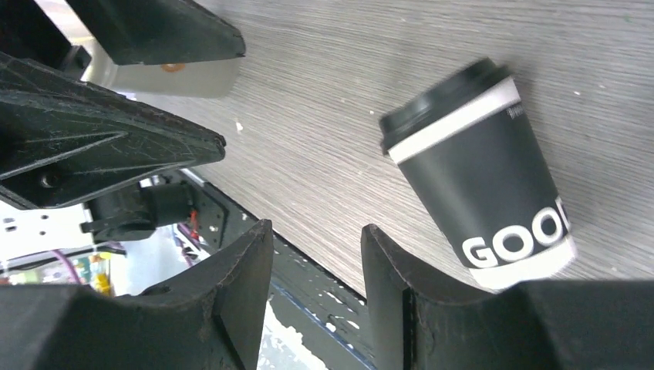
From the image, the width of the black lid is estimated at 0.7 inches.
The segment joining the cup near (460, 142) and the black lid near (477, 77) has a length of 1.4 inches.
